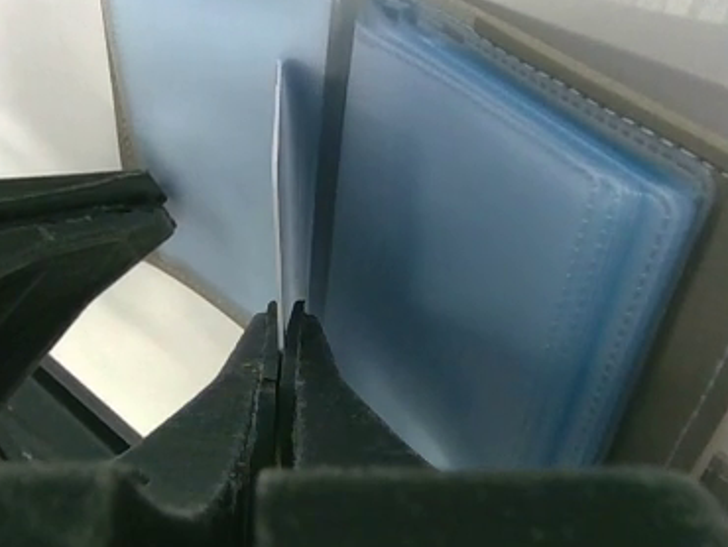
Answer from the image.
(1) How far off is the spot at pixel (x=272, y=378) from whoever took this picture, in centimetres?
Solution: 10.9
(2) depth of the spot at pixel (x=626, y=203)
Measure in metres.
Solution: 0.104
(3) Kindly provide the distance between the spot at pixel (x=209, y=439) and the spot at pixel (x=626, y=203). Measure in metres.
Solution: 0.061
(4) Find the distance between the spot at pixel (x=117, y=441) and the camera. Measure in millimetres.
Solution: 316
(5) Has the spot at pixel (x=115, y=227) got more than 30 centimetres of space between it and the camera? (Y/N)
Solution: N
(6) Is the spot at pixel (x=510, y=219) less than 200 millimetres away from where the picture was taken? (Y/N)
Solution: Y
